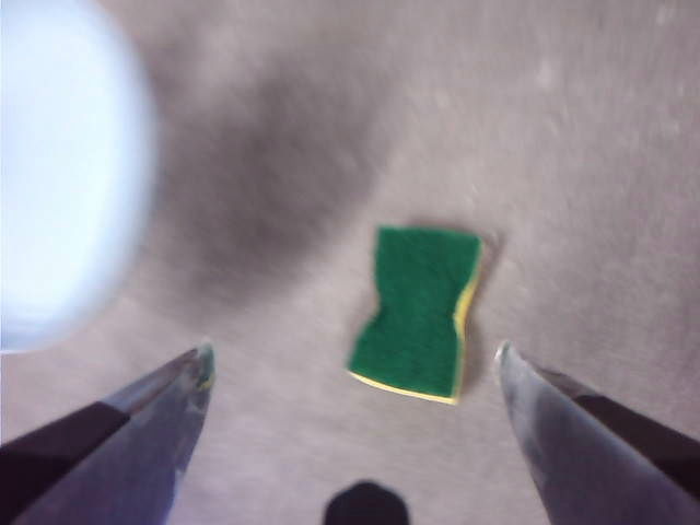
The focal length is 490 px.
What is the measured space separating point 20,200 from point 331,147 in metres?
0.21

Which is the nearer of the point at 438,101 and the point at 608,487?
the point at 608,487

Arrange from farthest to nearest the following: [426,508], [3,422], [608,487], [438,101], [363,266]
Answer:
1. [3,422]
2. [438,101]
3. [363,266]
4. [426,508]
5. [608,487]

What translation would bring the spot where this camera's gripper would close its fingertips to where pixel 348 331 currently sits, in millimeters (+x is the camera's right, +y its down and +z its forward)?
(-7, 23, 207)

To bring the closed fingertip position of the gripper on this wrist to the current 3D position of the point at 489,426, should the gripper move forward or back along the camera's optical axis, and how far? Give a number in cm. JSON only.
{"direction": "forward", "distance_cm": 16.2}

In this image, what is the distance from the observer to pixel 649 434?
8.7cm

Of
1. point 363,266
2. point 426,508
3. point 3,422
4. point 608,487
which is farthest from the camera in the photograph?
point 3,422

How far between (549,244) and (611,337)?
6.7 centimetres

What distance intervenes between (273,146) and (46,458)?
36.1cm

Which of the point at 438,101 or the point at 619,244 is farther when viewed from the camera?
the point at 438,101

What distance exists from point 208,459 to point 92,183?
0.20m

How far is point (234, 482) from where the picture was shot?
0.33 meters

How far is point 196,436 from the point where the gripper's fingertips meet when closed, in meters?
0.04

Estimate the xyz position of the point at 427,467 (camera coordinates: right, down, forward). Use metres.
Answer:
(0.041, 0.125, 0.299)

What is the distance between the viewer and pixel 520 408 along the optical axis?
0.12m

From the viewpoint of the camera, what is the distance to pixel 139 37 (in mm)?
512

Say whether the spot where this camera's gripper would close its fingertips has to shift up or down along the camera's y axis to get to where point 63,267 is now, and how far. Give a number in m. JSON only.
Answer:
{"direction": "up", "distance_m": 0.023}

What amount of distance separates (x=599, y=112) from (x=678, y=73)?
2.12 inches

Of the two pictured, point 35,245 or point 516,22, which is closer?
point 35,245

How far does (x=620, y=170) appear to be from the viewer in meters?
0.32

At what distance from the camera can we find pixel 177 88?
0.47m

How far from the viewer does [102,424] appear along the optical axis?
0.09 m

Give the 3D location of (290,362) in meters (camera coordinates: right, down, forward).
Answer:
(-0.048, 0.071, 0.346)

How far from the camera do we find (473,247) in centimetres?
30.2

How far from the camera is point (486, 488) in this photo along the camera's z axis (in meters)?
0.29

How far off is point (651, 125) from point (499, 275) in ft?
0.45

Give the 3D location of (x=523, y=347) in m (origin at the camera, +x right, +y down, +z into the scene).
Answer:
(0.101, 0.053, 0.303)
